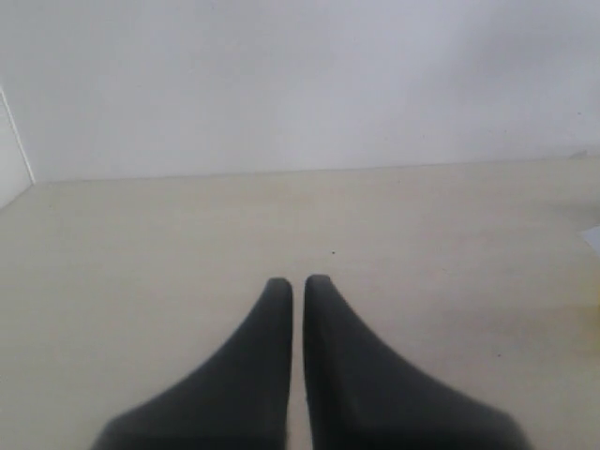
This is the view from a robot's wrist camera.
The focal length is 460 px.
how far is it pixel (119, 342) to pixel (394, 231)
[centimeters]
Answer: Roughly 31.1 cm in a straight line.
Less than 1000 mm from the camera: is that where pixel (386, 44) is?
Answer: Yes.
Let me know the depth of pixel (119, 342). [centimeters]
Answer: Looks like 38.8 cm.
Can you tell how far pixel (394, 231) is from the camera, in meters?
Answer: I'd say 0.535 m.
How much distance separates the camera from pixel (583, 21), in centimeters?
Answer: The depth is 57.2 cm.
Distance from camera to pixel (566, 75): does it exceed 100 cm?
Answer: No.
